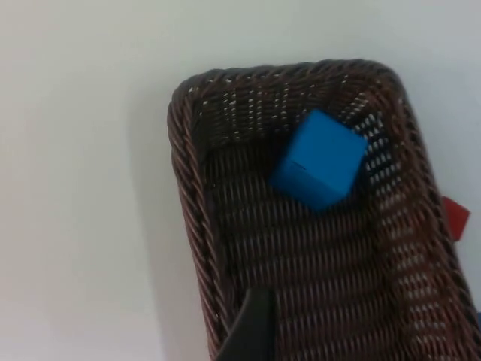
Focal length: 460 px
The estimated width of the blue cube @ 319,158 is 54 mm.
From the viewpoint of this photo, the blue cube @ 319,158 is 333 mm away.
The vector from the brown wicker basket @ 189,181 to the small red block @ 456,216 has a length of 239 mm.
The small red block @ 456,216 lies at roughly 398 mm from the camera.
